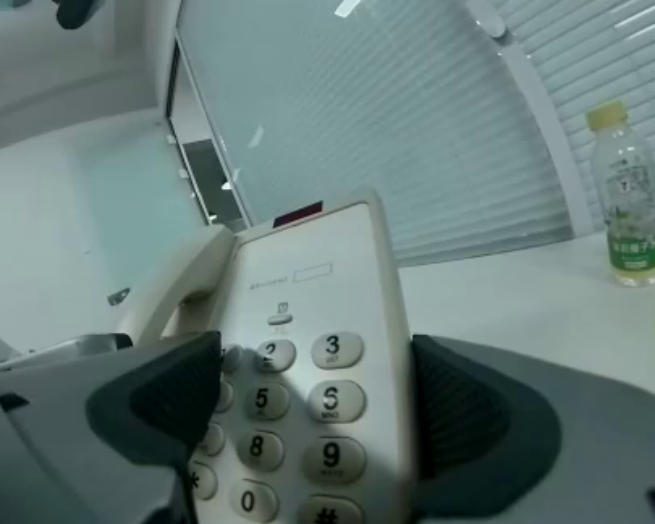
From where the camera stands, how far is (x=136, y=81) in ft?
4.861

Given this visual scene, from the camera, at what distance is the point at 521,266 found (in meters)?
0.313

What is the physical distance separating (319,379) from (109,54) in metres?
3.075

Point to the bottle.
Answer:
(629, 202)

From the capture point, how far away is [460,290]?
0.350 metres

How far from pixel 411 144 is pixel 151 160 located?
6.404 ft

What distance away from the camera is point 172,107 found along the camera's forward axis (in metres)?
1.486

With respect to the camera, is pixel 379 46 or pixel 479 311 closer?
pixel 479 311

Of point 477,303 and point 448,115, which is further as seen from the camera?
point 448,115

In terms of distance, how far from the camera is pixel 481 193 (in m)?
0.385

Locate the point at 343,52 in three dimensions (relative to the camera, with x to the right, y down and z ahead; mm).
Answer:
(42, -449, 409)

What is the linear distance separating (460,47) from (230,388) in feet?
1.654

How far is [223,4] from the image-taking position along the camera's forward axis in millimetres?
546

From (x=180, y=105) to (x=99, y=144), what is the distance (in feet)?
2.375

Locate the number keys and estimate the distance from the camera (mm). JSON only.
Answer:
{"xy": [340, 401], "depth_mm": 79}

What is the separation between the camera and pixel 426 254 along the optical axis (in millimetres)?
528

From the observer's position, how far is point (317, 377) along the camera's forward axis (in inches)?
3.43

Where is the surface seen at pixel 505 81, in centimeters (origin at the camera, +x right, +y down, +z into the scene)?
(28.1, -26.1, 26.4)

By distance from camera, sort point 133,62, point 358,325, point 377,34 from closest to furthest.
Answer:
point 358,325
point 377,34
point 133,62
